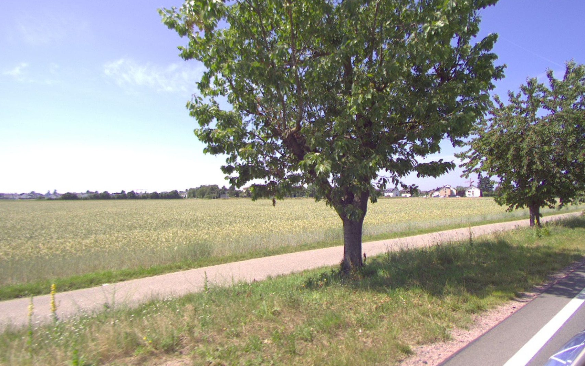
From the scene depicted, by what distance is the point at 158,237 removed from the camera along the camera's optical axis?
41.8 feet

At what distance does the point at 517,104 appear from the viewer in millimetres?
17736

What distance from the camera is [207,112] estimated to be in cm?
697

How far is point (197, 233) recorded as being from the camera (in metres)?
14.6

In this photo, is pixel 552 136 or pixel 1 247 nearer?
pixel 1 247

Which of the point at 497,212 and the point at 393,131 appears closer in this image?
the point at 393,131

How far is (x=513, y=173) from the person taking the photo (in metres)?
17.0

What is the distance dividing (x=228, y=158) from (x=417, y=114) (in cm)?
402

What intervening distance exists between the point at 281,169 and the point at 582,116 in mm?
16860

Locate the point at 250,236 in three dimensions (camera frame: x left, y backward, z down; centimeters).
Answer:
(171, -1391, 209)

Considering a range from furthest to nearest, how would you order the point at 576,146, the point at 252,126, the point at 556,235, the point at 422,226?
the point at 422,226
the point at 576,146
the point at 556,235
the point at 252,126

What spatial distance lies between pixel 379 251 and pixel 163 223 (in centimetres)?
1043

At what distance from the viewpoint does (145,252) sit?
1166 cm

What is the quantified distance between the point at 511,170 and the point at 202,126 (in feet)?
57.4

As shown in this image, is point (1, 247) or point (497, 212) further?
point (497, 212)

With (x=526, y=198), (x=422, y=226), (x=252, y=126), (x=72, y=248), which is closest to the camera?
(x=252, y=126)

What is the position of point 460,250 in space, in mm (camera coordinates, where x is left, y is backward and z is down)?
(-4259, -8753, 1637)

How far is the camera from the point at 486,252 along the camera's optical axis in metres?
8.57

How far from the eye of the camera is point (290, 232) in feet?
50.4

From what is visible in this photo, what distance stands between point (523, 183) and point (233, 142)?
16645mm

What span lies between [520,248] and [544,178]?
866 centimetres

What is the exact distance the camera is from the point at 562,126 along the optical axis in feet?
54.3

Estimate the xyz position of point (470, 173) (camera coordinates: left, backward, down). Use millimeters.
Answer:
(-10363, -20135, -523)
